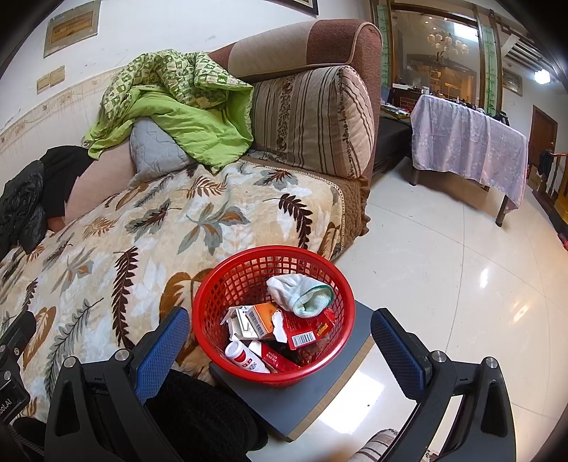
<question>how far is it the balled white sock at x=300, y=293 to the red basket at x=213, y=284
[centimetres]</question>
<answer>Around 12.8 cm.</answer>
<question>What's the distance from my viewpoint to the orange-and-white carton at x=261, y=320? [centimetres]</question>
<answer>Estimated at 29.3 cm.</answer>
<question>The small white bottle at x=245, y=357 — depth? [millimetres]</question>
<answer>Looks like 273 mm.</answer>
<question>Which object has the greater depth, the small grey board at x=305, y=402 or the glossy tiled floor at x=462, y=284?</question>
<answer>the glossy tiled floor</answer>
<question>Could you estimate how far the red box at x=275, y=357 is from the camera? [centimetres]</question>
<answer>Estimated at 29.1 cm.</answer>
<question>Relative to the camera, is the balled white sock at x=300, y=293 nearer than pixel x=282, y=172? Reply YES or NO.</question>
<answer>YES.</answer>
